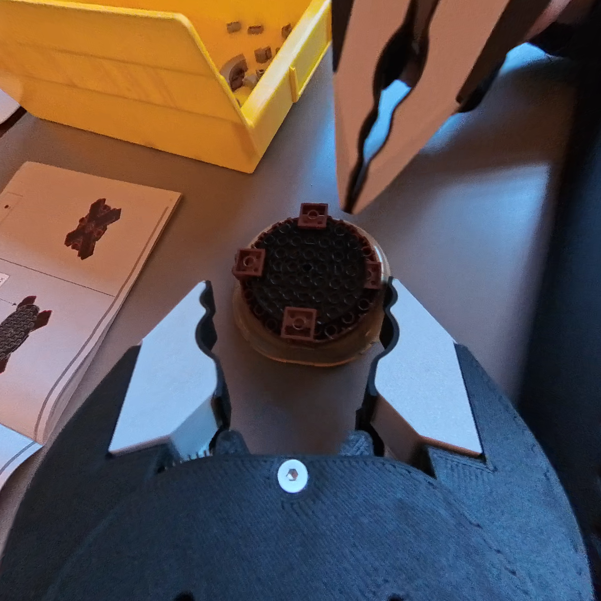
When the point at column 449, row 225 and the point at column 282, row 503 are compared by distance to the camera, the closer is the point at column 282, row 503.
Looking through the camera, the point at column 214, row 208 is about 20.5 centimeters away.
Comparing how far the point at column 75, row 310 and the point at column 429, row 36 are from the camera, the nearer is the point at column 429, row 36.
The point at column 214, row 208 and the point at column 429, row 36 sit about 16.2 centimeters from each other.
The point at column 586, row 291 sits 13.5 centimeters from the camera.
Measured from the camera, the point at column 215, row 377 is 7.6 centimeters away.
